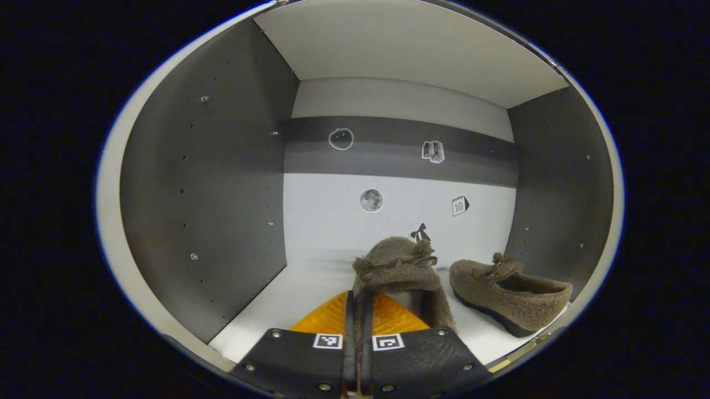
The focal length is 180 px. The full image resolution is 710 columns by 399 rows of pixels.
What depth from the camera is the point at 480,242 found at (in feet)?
1.106

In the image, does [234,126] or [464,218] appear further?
[464,218]

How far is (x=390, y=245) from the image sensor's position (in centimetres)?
14.5

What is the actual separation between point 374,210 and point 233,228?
0.810 ft

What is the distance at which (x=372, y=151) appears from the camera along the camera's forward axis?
323mm

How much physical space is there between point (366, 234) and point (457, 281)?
0.663ft

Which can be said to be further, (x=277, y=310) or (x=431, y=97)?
(x=431, y=97)

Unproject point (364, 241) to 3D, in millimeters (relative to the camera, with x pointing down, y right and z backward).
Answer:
(92, 18, -349)

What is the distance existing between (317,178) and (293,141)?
0.322ft

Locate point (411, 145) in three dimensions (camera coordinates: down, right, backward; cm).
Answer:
(-12.4, 11.1, -31.8)

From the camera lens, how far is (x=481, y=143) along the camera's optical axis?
1.007ft

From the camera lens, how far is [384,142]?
31.9 centimetres

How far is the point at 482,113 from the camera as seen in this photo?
0.966 ft

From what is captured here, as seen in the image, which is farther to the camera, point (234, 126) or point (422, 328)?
point (234, 126)

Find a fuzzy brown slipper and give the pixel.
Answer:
[396,266]

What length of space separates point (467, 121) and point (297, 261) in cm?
52.2

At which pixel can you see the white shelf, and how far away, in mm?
(266, 310), 191 mm

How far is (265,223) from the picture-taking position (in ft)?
0.842

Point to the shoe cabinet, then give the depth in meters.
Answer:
(211, 183), 0.134 meters

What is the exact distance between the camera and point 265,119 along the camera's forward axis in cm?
21.5
